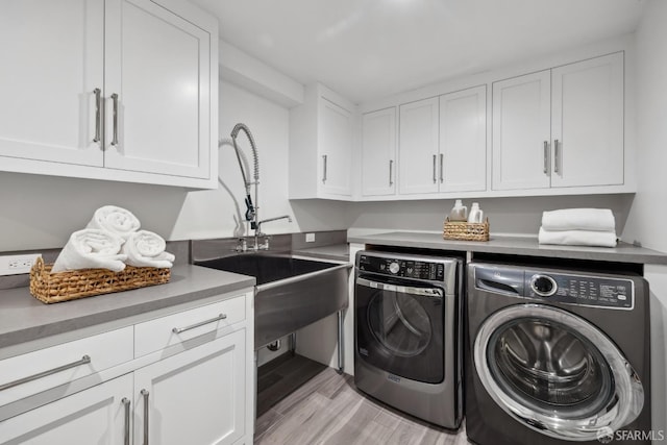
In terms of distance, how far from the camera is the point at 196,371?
1131 millimetres

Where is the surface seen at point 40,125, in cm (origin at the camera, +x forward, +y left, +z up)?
(100, 102, 34)

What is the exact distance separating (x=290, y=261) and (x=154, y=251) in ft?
3.70

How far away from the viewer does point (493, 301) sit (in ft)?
4.76

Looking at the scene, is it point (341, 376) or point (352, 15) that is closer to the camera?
point (352, 15)

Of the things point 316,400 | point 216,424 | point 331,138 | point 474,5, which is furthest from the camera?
point 331,138

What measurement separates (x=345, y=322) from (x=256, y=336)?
87 centimetres

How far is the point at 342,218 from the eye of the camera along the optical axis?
3051 mm

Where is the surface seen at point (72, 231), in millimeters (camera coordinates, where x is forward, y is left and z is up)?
(1323, 1199, -43)

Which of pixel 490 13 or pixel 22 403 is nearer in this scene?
pixel 22 403

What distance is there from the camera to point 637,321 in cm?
119

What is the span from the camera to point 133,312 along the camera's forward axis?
3.07 feet

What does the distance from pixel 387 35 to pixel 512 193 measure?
129 cm

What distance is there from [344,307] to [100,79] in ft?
5.87

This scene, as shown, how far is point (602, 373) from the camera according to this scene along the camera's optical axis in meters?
1.28

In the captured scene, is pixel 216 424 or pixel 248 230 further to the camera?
pixel 248 230

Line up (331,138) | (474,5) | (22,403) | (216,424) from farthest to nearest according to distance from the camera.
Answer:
(331,138) → (474,5) → (216,424) → (22,403)

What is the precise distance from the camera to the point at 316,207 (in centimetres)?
271

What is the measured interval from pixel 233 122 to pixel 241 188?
1.50 feet

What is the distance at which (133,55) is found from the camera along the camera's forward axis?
4.03 ft

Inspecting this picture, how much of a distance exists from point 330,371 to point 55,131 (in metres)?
2.12

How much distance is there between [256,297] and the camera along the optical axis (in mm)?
1396

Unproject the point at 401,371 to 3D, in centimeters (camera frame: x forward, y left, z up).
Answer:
(174, -41, -90)
